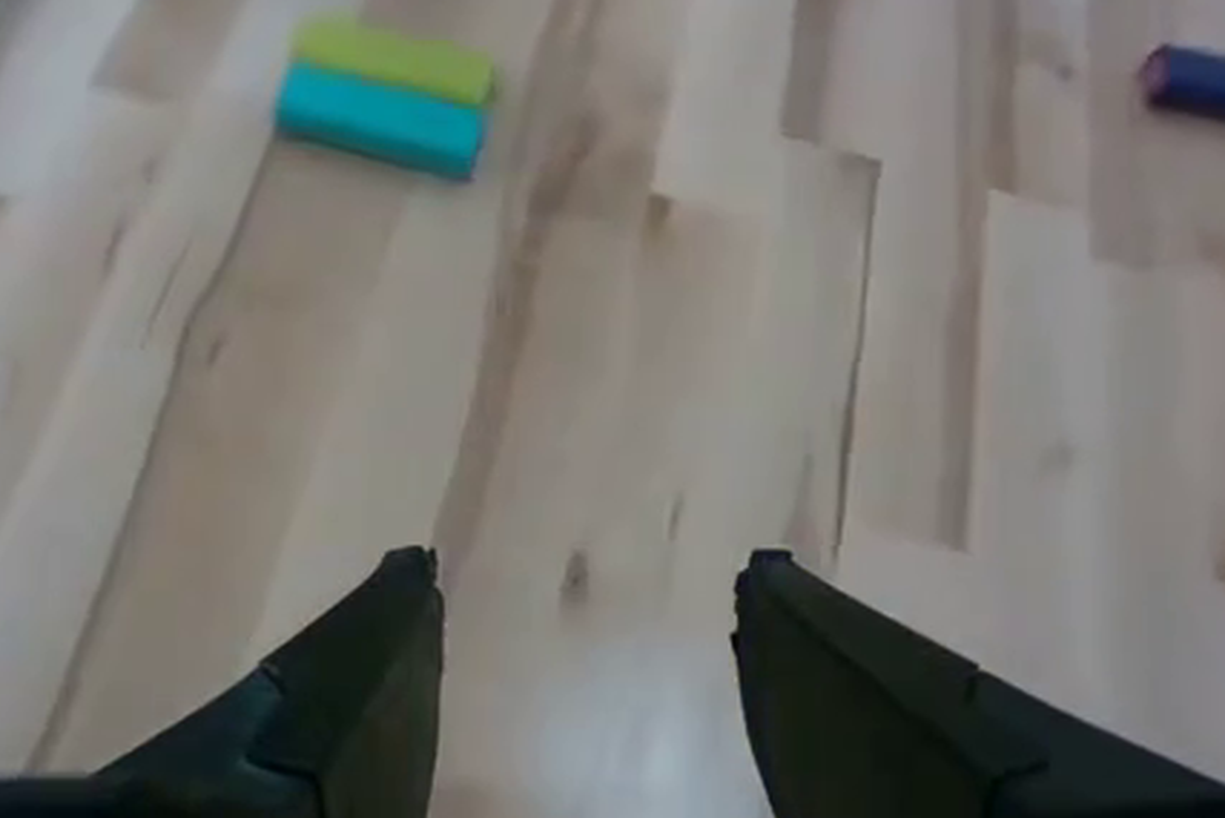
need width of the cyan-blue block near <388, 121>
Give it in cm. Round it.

3

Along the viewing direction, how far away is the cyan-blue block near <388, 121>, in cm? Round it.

34

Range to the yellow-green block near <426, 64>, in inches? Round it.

14

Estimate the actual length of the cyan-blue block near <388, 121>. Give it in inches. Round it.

3

